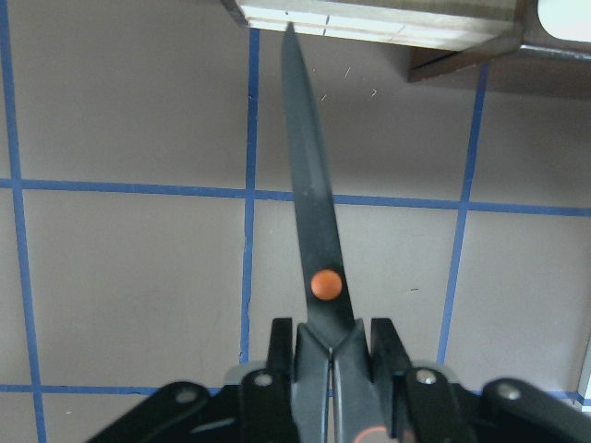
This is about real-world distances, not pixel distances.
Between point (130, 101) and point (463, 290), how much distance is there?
0.422m

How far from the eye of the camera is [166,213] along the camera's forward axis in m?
0.460

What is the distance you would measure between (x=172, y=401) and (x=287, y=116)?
0.092 m

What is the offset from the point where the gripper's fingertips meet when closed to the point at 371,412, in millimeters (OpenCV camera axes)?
(12, 4, -21)

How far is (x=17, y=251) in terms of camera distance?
18.11 inches

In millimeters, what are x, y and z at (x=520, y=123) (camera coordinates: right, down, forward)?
(242, -107, 467)

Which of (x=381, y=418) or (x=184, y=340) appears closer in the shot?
(x=381, y=418)

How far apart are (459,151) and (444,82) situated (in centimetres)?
7.6

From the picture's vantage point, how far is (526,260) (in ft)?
1.640

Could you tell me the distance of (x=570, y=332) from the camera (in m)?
0.523

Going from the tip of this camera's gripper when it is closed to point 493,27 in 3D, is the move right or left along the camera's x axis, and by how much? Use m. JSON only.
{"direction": "right", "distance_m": 0.108}

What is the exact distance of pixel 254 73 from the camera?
1.434ft

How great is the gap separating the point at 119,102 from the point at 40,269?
0.667 ft

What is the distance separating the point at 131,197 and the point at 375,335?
373 millimetres

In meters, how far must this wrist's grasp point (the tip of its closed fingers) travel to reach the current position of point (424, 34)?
0.238

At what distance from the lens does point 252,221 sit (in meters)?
0.468

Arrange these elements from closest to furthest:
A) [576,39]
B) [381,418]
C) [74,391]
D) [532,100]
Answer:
1. [381,418]
2. [576,39]
3. [532,100]
4. [74,391]

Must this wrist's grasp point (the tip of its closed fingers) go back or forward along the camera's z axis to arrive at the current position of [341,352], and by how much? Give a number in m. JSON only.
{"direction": "back", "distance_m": 0.019}

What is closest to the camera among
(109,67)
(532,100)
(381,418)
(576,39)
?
(381,418)

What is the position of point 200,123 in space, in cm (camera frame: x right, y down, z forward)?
(-10.2, -10.1, 44.3)

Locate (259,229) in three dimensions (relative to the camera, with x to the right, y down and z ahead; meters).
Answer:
(-0.044, 0.010, 0.471)

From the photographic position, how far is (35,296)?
472 millimetres

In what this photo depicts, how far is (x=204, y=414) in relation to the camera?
0.345 feet

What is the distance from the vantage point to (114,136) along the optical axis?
17.33 inches

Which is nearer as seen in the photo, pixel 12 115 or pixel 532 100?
pixel 12 115

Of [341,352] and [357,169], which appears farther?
[357,169]

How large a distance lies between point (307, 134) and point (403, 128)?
1.125ft
